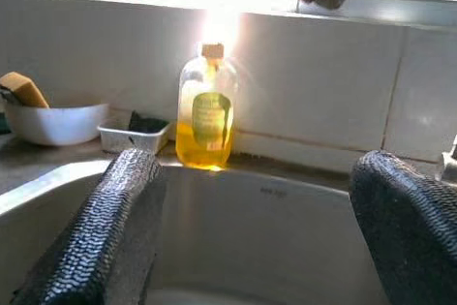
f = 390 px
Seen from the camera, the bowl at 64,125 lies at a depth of 47.1 cm.
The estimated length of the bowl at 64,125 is 10.9 cm.
